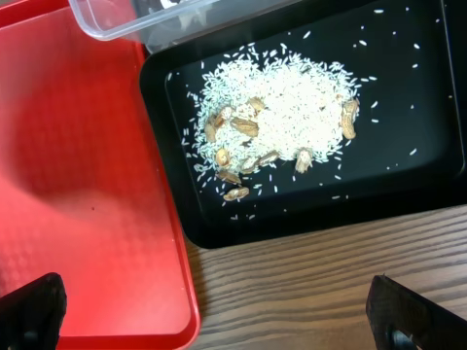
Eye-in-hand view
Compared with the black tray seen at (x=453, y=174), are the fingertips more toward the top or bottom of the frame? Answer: bottom
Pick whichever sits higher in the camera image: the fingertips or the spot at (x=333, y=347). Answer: the fingertips
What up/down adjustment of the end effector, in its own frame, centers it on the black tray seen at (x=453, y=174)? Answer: down 0.045 m
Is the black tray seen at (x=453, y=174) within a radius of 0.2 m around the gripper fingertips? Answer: no
